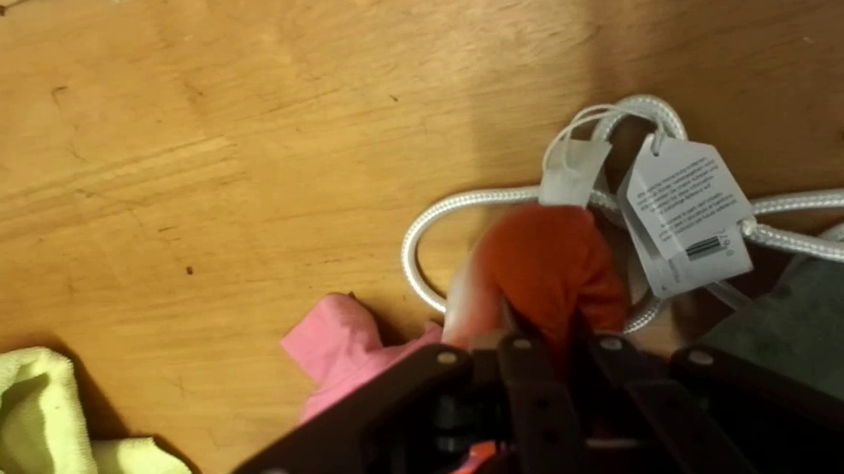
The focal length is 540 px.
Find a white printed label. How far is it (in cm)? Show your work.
Position in the image: (685, 196)
Opposite edges: (647, 137), (708, 236)
Size in pixels = sqrt((708 - 647)**2 + (236 - 137)**2) = 116 px
True size ~ 3.8 cm
Depth = focal length * true size / size in pixels = 540 * 3.8 / 116 = 17.7 cm
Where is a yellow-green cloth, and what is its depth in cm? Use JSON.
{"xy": [38, 465], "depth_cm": 34.5}
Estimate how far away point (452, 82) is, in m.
0.204
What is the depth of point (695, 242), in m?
0.177
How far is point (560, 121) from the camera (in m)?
0.198
